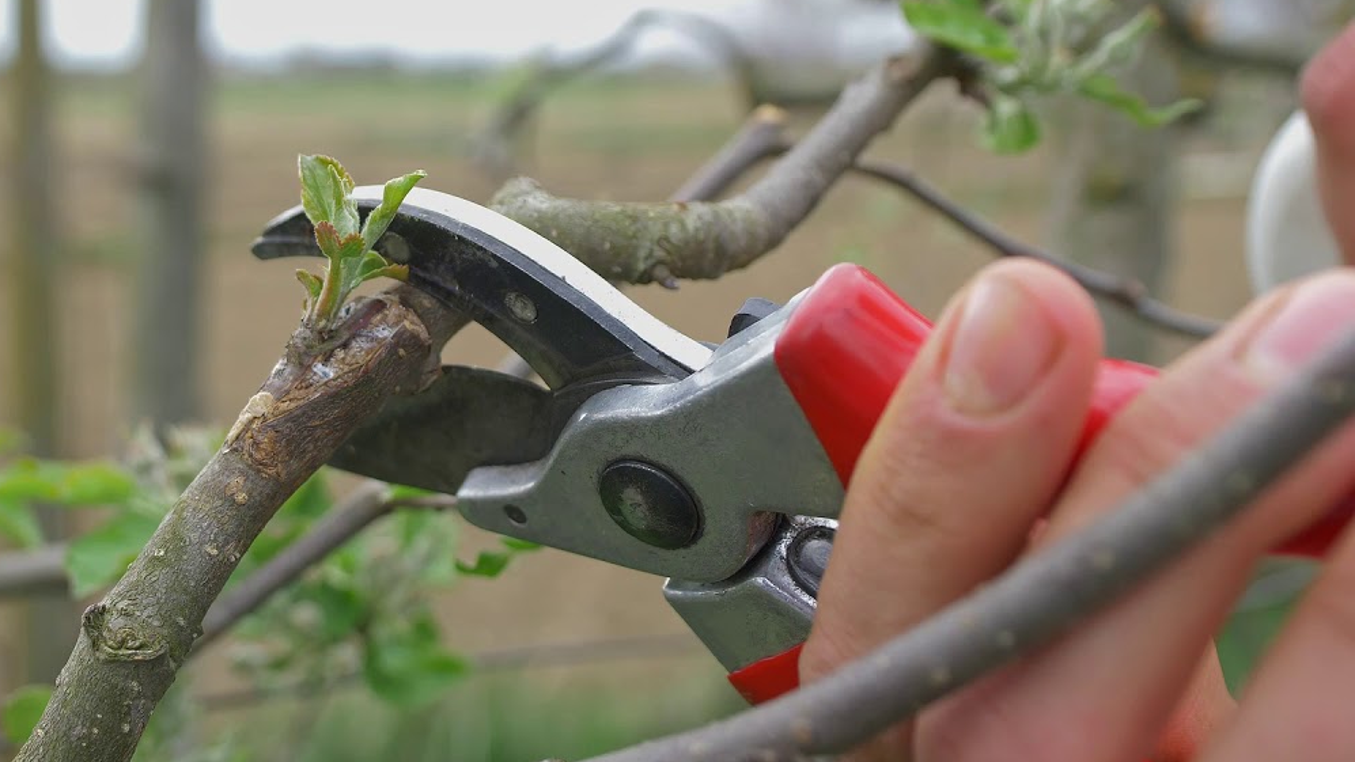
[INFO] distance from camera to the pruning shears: 25.7 cm.
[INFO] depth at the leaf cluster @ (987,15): 33.6 cm.
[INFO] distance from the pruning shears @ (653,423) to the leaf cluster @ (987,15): 12.5 cm.
